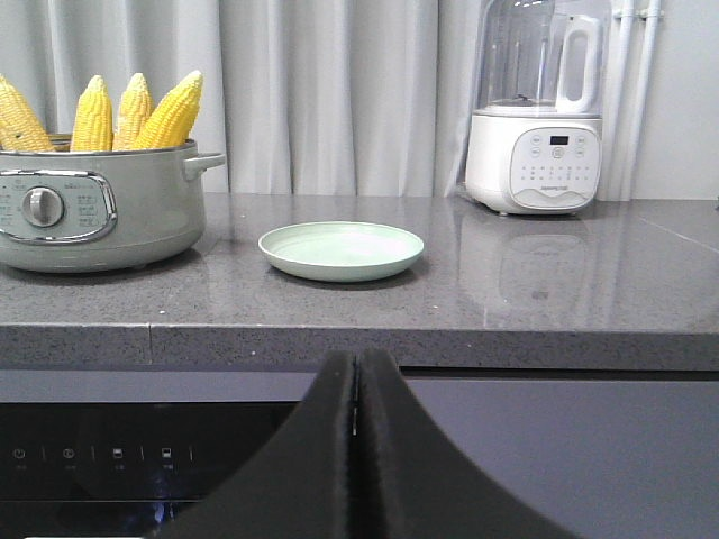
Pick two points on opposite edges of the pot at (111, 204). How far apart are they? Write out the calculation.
Real size ~ 12.3 cm
Opposite edges: (108, 152), (115, 268)
Size in pixels = sqrt((115 - 108)**2 + (268 - 152)**2) = 116 px
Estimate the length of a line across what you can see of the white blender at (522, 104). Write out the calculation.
Real size ~ 21.8 cm
Opposite edges: (476, 101), (600, 110)
Size in pixels = sqrt((600 - 476)**2 + (110 - 101)**2) = 124 px
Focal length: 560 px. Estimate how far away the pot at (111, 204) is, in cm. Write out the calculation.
Depth = focal length * real size / size in pixels = 560 * 12.3 / 116 = 59.4 cm
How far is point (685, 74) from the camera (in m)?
1.067
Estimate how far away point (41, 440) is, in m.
0.541
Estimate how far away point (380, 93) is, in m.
1.071
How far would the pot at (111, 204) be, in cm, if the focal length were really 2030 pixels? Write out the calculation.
Depth = focal length * real size / size in pixels = 2030 * 12.3 / 116 = 215.2 cm
